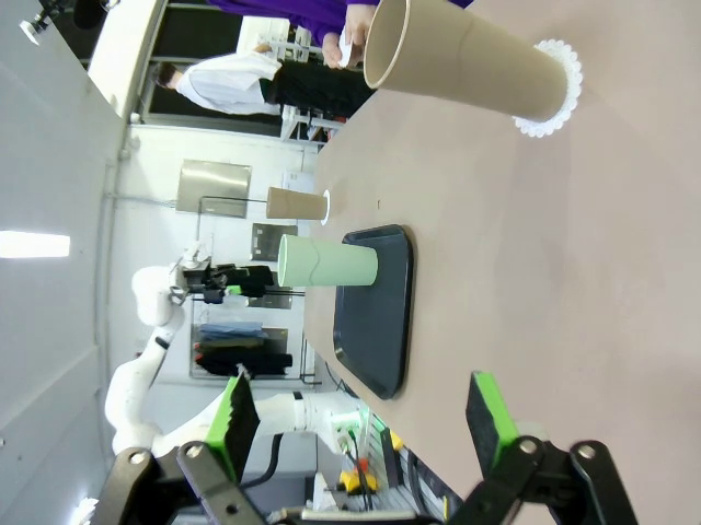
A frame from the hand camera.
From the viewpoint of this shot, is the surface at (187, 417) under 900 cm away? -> Yes.
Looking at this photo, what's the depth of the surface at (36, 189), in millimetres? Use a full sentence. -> The surface at (36, 189) lies at roughly 2126 mm from the camera.
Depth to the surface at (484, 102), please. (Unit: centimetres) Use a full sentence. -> The surface at (484, 102) sits 28.2 cm from the camera.
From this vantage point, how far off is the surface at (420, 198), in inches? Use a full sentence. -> The surface at (420, 198) lies at roughly 21.1 in from the camera.
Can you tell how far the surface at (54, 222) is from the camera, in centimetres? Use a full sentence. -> The distance between the lens and the surface at (54, 222) is 246.1 cm.
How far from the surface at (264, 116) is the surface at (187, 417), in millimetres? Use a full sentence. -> The surface at (187, 417) and the surface at (264, 116) are 3601 mm apart.
